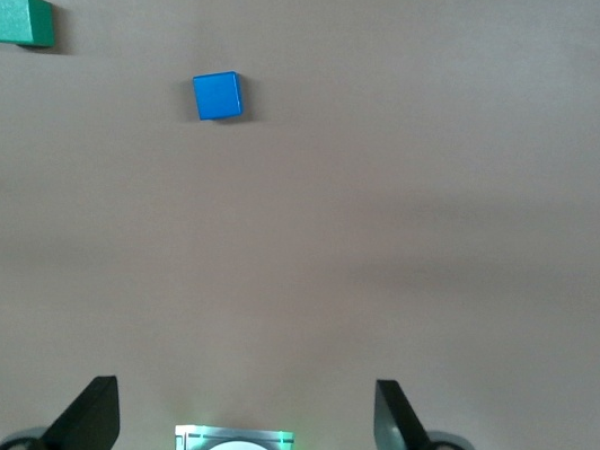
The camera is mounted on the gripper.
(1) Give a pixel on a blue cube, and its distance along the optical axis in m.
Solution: column 217, row 97, 0.506 m
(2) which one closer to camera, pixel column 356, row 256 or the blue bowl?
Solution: This image doesn't seem to have a blue bowl in it.
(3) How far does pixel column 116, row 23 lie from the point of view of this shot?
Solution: 0.520 m.
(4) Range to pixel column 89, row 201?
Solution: 0.584 m.
